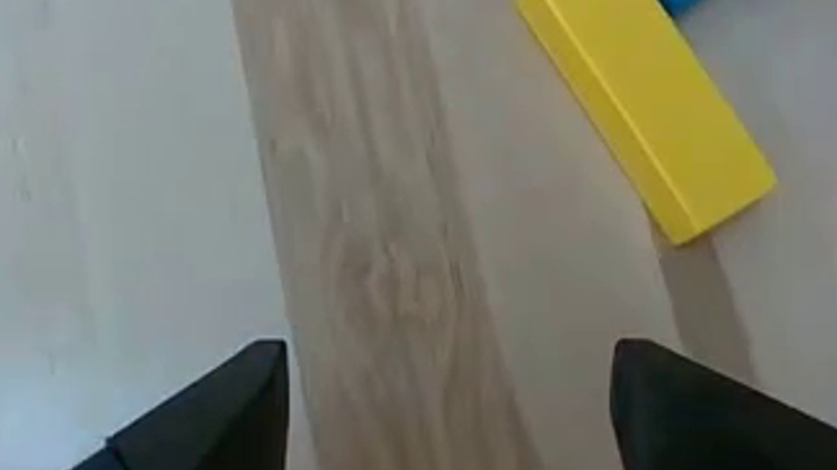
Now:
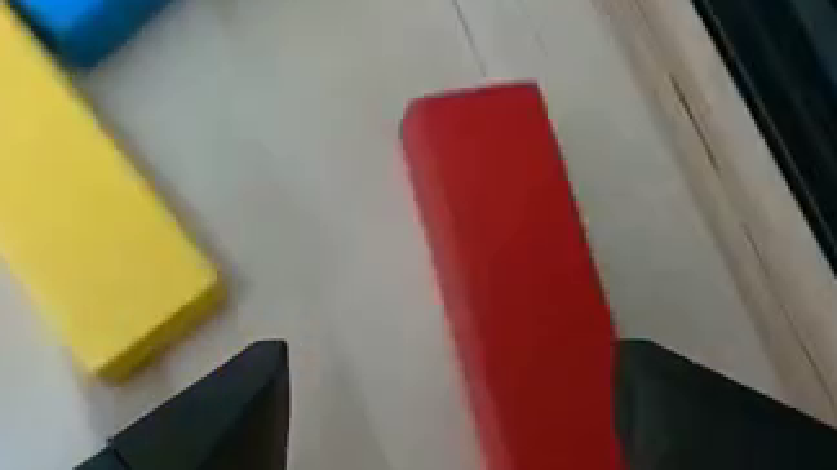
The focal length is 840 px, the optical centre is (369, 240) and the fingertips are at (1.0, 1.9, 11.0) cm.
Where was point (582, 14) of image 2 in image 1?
out of view
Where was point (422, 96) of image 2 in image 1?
out of view
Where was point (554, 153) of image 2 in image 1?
out of view
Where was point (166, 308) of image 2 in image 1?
[749, 200]
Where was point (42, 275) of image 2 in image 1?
[671, 166]
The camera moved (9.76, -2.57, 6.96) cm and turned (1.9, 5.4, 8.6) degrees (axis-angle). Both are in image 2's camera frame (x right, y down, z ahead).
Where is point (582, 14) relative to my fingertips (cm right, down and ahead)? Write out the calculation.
Match in image 1: out of view, so can't triangulate
Estimated depth ≈ 17.4 cm
Right of the camera = (x - centre x) · depth / focal length = (582 - 369) · 17.4 / 840 = 4.4 cm
Down from the camera = (y - centre y) · depth / focal length = (14 - 240) · 17.4 / 840 = -4.7 cm
From the fingertips = (right, down, depth) - fingertips = (4.4, -4.7, 17.4) - (1.0, 1.9, 11.0) = (3.4, -6.6, 6.4) cm
Would the fingertips close on that exact spot? no
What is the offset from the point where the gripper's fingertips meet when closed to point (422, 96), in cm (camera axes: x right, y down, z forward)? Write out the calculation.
Match in image 1: out of view, so can't triangulate
Estimated depth ≈ 14.7 cm
Right of the camera = (x - centre x) · depth / focal length = (422 - 369) · 14.7 / 840 = 0.9 cm
Down from the camera = (y - centre y) · depth / focal length = (96 - 240) · 14.7 / 840 = -2.5 cm
From the fingertips = (right, down, depth) - fingertips = (0.9, -2.5, 14.7) - (1.0, 1.9, 11.0) = (-0.1, -4.4, 3.7) cm
Would the fingertips close on that exact spot? no
